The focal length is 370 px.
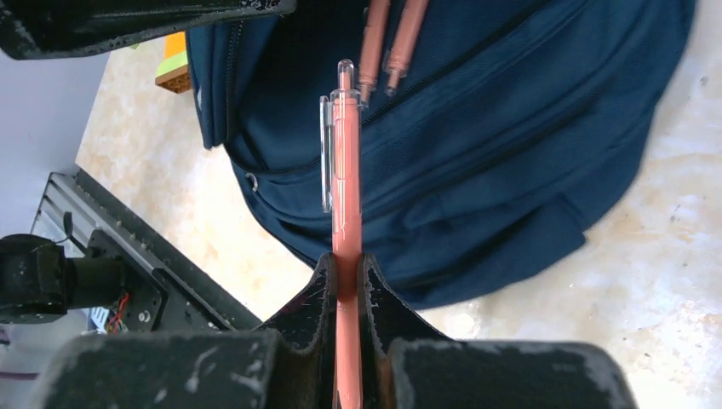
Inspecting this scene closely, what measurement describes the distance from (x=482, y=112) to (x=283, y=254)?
0.24 meters

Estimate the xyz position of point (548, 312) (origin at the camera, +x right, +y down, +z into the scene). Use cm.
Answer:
(12.3, 6.9, 24.1)

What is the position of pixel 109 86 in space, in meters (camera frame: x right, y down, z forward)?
(-0.403, -0.192, 0.581)

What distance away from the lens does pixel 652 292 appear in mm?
215

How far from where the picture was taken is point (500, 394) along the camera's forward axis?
31 mm

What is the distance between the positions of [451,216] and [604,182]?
9.6cm

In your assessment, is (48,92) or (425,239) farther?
(48,92)

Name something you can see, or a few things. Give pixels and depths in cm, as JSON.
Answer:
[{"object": "salmon pen", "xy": [346, 170], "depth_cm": 14.0}]

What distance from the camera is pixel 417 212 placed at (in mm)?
219

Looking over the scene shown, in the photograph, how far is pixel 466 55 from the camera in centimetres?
18.5

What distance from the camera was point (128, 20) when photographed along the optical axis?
0.12 meters

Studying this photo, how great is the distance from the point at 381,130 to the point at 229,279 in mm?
272

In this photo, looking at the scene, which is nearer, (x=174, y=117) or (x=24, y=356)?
(x=174, y=117)

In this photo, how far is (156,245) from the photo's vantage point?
0.47 m

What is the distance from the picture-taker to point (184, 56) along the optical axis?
1.416 feet

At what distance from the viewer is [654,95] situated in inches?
7.96

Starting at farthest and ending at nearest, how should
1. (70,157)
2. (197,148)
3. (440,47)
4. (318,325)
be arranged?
(70,157)
(197,148)
(440,47)
(318,325)
